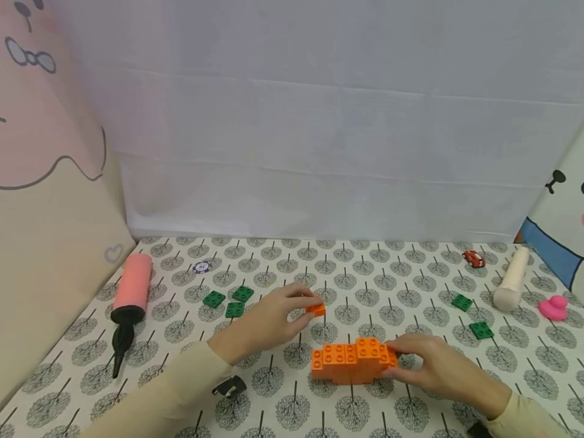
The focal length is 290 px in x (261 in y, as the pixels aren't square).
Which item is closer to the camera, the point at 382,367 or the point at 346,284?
the point at 382,367

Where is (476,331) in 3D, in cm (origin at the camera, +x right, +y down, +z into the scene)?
(34.0, 23.0, 49.5)

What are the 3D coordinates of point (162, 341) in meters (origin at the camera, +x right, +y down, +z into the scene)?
(-0.224, 0.240, 0.544)

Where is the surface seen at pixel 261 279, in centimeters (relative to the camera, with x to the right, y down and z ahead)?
(-6.3, 14.8, 64.7)

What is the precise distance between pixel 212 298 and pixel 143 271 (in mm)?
164

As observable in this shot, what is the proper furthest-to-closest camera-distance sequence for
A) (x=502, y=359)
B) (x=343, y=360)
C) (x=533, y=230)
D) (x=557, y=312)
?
1. (x=533, y=230)
2. (x=557, y=312)
3. (x=502, y=359)
4. (x=343, y=360)

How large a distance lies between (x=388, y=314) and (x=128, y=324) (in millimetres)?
466

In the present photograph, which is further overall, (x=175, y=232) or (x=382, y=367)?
(x=175, y=232)

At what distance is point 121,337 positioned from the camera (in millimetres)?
518

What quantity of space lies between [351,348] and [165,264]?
1.564 ft

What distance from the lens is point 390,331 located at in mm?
519

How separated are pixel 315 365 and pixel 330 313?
0.15 m

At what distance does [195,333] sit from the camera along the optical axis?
553 millimetres

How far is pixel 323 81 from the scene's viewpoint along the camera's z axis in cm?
50.7

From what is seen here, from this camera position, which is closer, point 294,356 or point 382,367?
point 382,367

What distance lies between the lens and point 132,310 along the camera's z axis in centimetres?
55.5

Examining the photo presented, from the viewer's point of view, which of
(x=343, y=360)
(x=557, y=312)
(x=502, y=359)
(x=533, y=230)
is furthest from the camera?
(x=533, y=230)

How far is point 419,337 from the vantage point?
40.4cm

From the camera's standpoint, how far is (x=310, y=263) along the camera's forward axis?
0.68 metres

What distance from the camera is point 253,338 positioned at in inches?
15.34

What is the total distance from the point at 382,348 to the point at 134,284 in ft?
1.58

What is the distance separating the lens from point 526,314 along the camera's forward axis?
0.52 m

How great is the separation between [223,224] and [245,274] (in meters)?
0.17
